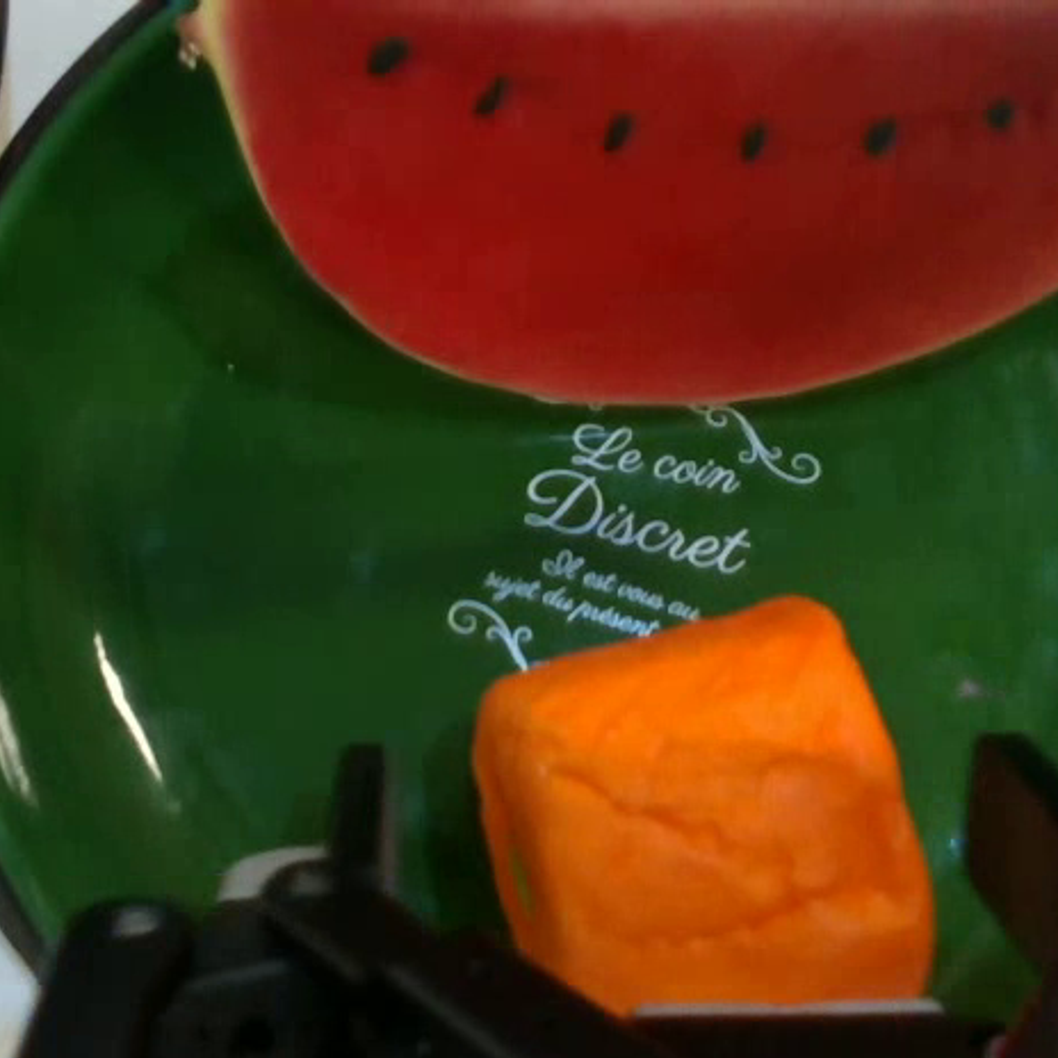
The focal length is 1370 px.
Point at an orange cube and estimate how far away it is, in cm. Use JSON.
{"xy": [707, 801], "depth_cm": 17.1}
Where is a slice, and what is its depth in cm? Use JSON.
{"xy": [676, 208], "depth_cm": 19.9}
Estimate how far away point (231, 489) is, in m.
0.234
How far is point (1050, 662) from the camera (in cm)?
23.3
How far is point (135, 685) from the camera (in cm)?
22.2
